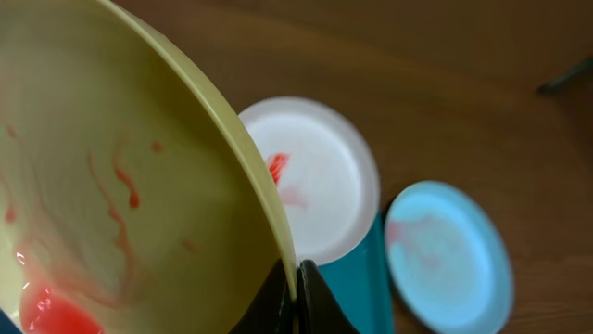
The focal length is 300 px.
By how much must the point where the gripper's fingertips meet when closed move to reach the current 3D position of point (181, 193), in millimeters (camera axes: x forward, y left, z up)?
(13, 40, 25)

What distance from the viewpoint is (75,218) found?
12.5 centimetres

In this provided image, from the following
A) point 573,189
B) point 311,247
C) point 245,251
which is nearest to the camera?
point 245,251

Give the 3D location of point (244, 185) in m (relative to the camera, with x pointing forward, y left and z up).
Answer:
(0.099, 0.016, -0.006)

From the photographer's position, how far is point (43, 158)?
11.9cm

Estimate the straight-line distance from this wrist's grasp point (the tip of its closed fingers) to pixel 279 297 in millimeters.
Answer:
27

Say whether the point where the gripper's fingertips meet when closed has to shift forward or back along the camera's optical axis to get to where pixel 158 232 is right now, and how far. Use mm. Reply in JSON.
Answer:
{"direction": "forward", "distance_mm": 22}

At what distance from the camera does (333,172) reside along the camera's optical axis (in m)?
0.371

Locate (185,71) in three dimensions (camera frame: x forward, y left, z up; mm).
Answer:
(83, 30, 26)

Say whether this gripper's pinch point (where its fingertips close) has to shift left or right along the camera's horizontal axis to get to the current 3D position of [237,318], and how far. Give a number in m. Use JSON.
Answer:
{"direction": "left", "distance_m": 0.021}

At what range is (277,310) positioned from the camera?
0.063m

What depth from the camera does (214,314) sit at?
11.9cm

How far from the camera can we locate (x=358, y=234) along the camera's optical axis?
0.337 meters

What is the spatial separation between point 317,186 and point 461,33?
1.456ft

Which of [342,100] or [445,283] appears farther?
[342,100]

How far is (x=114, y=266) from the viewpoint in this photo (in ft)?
0.415

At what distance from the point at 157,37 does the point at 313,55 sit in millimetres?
429

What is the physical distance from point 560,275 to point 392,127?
0.337 metres

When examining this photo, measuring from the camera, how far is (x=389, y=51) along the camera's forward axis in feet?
1.815

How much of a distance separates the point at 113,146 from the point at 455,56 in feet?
2.155

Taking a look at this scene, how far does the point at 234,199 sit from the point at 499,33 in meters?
0.675

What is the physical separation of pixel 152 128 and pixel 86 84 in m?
0.028

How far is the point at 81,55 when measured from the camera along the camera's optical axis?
100mm

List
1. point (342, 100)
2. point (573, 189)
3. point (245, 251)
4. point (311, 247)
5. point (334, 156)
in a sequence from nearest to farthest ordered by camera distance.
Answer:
point (245, 251), point (311, 247), point (334, 156), point (342, 100), point (573, 189)

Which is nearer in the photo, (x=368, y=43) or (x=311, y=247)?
(x=311, y=247)

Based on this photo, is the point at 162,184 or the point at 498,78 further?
the point at 498,78

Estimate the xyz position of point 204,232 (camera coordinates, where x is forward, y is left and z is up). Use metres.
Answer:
(0.110, 0.033, -0.024)
